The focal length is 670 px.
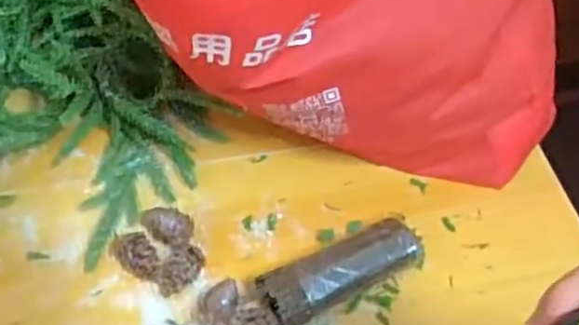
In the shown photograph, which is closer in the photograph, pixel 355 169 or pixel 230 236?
pixel 230 236

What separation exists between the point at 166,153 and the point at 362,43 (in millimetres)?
168

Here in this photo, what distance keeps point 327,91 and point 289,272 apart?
115 mm

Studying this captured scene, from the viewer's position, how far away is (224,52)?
1.180 ft

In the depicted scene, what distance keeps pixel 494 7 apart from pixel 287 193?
18.9 centimetres

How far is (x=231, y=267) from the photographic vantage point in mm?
451

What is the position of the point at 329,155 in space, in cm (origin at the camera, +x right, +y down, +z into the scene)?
(3.1, -0.5, 51.5)

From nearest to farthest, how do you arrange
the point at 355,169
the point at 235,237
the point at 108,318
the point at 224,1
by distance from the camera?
the point at 224,1 < the point at 108,318 < the point at 235,237 < the point at 355,169

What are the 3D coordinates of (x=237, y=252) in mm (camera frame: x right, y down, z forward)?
(-35, 61, 457)

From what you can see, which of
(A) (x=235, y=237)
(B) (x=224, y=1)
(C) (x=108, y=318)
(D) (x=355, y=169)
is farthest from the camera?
(D) (x=355, y=169)

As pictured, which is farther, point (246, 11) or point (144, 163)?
point (144, 163)

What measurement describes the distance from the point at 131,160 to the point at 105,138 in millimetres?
35

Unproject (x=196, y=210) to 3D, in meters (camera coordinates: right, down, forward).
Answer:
(-0.065, 0.034, 0.469)

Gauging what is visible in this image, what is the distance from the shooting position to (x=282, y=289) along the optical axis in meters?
0.415

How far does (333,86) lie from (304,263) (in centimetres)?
11.2

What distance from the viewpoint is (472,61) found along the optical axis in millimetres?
444

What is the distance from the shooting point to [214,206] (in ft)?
1.549

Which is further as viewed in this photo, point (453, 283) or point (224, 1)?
point (453, 283)

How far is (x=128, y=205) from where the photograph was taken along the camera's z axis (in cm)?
45.8

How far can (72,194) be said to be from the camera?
0.467m

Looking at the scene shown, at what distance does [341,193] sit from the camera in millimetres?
492

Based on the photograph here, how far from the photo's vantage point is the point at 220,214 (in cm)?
46.9

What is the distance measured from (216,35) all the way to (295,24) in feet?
0.158
